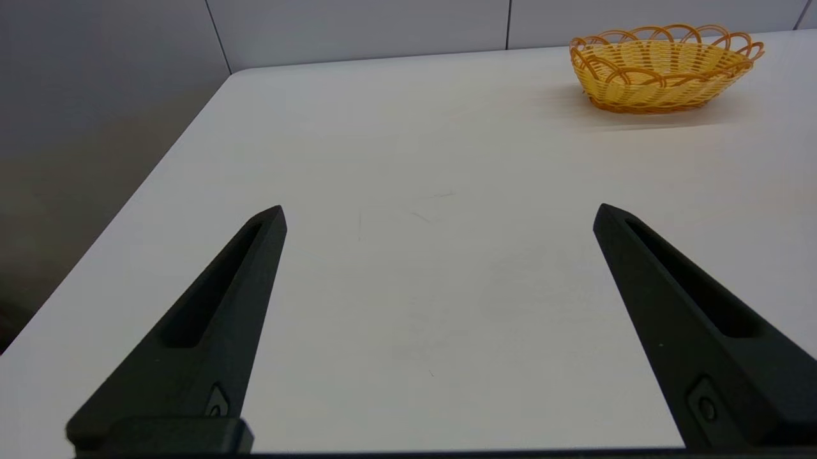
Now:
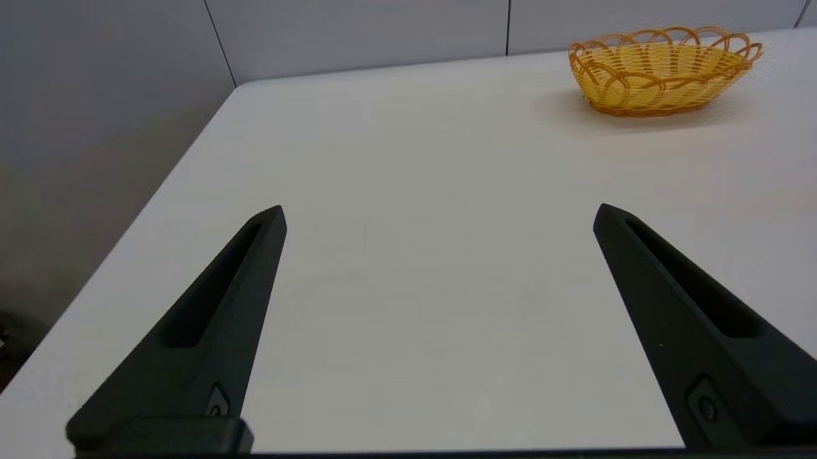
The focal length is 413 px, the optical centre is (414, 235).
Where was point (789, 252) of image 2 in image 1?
[787, 252]
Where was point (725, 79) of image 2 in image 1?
[726, 77]
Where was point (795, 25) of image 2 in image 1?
[795, 27]
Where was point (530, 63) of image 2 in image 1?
[530, 57]
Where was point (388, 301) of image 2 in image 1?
[383, 294]
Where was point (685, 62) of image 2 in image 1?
[685, 60]
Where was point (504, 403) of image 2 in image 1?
[500, 399]
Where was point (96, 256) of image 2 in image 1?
[86, 244]
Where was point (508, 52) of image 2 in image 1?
[508, 47]
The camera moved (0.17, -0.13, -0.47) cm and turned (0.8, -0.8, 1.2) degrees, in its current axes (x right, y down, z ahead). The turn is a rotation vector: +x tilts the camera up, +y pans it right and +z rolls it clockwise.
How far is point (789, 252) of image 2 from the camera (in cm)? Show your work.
Same point in image 1: (787, 252)
Lens distortion: small
With the camera's turn undone = (787, 252) rotated by (-0.8, 0.8, -1.2) degrees = (798, 250)
Shift in x = 798 − 789 = 9 px, too small to triangulate
Depth by eye ≈ 26.6 cm
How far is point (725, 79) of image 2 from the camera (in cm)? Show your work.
Same point in image 1: (726, 77)
Lens distortion: small
With the camera's turn undone = (726, 77) rotated by (-0.8, 0.8, -1.2) degrees = (730, 75)
Shift in x = 730 − 725 = 5 px, too small to triangulate
Depth by eye ≈ 38.1 cm
